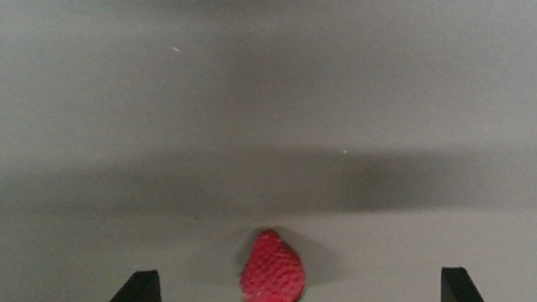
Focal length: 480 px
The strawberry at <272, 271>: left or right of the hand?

Left.

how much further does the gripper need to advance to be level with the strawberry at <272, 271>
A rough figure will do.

About 5 cm.

